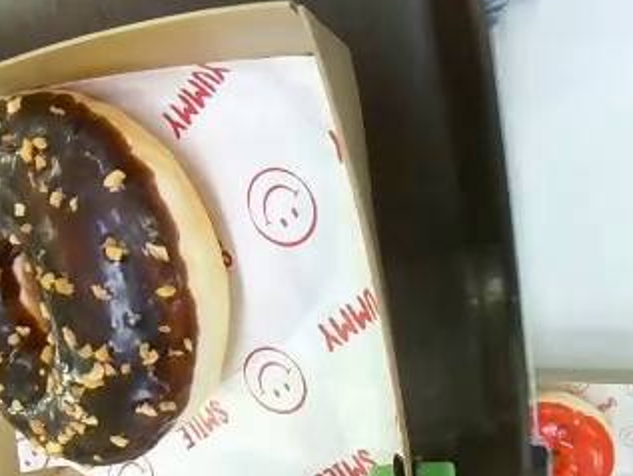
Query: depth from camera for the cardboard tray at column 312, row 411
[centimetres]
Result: 16.0 cm.
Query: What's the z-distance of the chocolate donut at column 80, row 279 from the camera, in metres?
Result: 0.140 m.
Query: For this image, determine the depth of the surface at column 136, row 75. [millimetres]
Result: 150 mm.
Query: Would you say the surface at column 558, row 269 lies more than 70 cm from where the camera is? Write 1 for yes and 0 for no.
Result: 0
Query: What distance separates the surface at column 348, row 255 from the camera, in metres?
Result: 0.148 m.
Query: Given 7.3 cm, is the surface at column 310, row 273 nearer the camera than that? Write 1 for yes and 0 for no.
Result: 0
